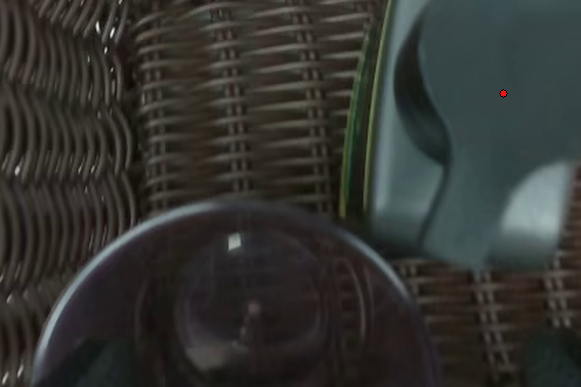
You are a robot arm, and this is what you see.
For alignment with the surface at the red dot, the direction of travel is right.
